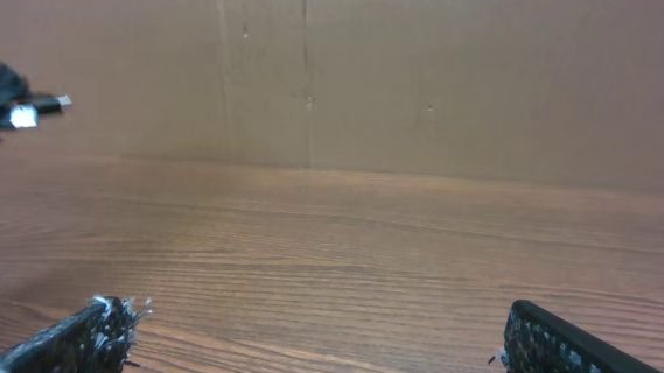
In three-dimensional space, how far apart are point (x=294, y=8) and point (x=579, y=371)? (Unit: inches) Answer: about 22.9 in
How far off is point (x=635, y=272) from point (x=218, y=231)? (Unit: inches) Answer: about 18.4 in
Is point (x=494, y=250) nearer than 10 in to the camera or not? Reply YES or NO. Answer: NO
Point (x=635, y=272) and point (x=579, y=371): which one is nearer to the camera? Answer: point (x=579, y=371)
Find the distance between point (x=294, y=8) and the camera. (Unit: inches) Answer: about 22.0 in
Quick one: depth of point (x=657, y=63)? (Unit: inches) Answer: about 19.7 in
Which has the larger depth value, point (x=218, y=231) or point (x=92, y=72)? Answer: point (x=92, y=72)
